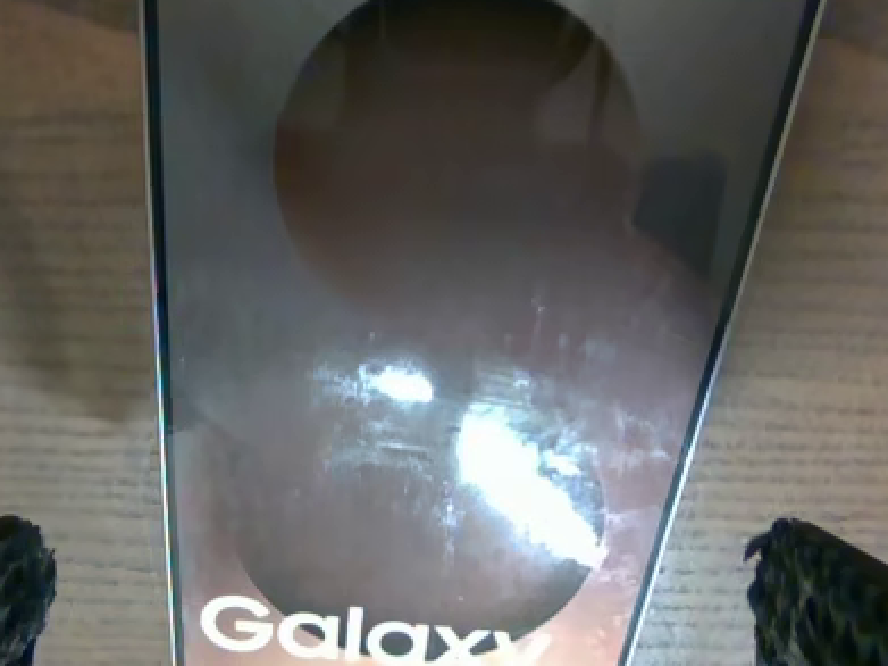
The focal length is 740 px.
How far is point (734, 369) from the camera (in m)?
0.112
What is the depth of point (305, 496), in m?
0.109
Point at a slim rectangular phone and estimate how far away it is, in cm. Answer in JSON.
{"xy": [473, 78], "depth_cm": 8.5}
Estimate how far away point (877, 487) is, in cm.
12.0
